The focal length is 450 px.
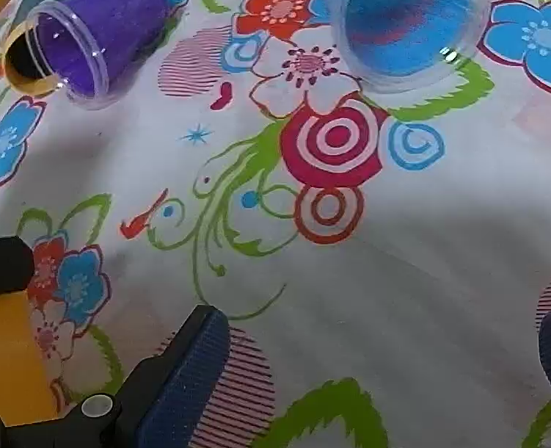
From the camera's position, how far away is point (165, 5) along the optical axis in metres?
0.278

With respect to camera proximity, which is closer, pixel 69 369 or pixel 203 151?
pixel 69 369

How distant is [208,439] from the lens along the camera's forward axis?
155mm

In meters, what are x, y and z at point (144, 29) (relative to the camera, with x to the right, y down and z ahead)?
(-0.091, -0.122, 0.267)

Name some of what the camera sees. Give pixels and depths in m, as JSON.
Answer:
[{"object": "blue cup", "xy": [398, 12], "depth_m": 0.220}, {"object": "floral tablecloth", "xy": [431, 233], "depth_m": 0.166}]

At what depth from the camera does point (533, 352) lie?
132 mm

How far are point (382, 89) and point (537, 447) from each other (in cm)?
17.1

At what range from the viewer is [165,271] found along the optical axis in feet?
0.643

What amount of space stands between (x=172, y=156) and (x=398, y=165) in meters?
0.114

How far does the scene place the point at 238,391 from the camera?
16.1 centimetres

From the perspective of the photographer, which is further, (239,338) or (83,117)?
(83,117)

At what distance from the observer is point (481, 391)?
0.133 meters

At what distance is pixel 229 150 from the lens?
8.59 inches

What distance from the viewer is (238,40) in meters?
0.262

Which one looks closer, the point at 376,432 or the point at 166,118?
the point at 376,432

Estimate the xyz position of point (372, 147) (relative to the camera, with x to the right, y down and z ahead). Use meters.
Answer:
(0.042, -0.034, 0.193)

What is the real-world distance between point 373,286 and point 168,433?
10.0 cm
